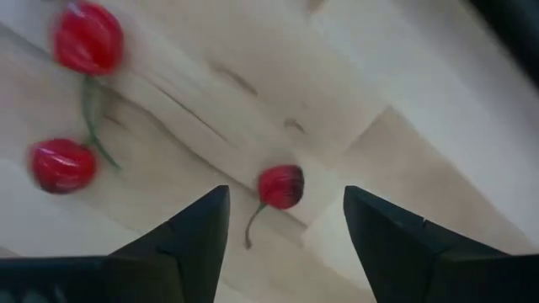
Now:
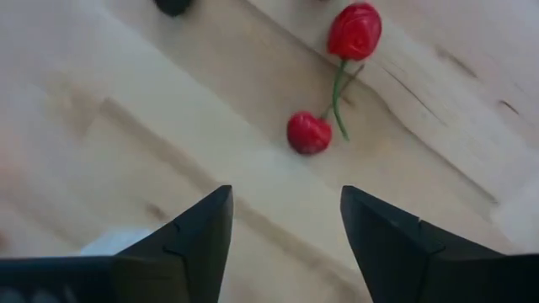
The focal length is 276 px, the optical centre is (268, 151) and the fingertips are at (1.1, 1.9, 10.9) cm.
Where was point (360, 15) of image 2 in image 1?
[83, 19]
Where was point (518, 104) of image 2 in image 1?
[305, 123]
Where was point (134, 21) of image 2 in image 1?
out of view
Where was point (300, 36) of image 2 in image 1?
[30, 40]
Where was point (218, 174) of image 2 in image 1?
out of view
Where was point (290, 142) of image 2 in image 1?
[39, 178]
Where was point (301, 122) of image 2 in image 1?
[50, 152]
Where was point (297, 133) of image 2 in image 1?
[46, 166]
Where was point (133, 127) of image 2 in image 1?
out of view
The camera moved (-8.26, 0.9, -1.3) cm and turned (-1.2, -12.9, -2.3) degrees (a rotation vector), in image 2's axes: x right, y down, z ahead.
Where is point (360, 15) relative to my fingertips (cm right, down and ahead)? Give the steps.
In image 1: (83, 19)
Lens distortion: small
With the camera's turn undone = (83, 19) rotated by (1.2, 12.9, 2.3) degrees = (166, 21)
Shift in x = 166 - 360 = -194 px
Pixels from centre = 166 - 268 = -102 px
Depth = (focal length · move right - pixels from centre · move ahead) / shift = (276 · (-8.26) - (-102) · (-1.3)) / (-194) = (-2279.76 - 132.6) / (-194) = -2412.36 / (-194) = 12.4 cm
Right of the camera = (x - centre x) · depth / focal length = (360 - 268) · 12.4 / 276 = 4.1 cm
Down from the camera = (y - centre y) · depth / focal length = (15 - 151) · 12.4 / 276 = -6.1 cm
Offset = (right, down, depth) - fingertips = (4.1, -6.1, 12.4) - (1.1, 1.9, 10.9) = (3.0, -8.0, 1.5) cm
Is that point where the fingertips would close? no
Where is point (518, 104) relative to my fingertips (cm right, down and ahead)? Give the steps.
In image 1: (305, 123)
Lens distortion: small
With the camera's turn undone = (305, 123) rotated by (1.2, 12.9, 2.3) degrees = (373, 118)
Shift in x = 373 - 518 = -145 px
Pixels from centre = 373 - 268 = 105 px
Depth = (focal length · move right - pixels from centre · move ahead) / shift = (276 · (-8.26) - 105 · (-1.3)) / (-145) = (-2279.76 - (-136.5)) / (-145) = -2143.26 / (-145) = 14.8 cm
Right of the camera ≈ 13.6 cm
Down from the camera ≈ -2.5 cm
Offset = (right, down, depth) - fingertips = (13.6, -2.5, 14.8) - (1.1, 1.9, 10.9) = (12.5, -4.4, 3.9) cm
Is that point where the fingertips would close? no
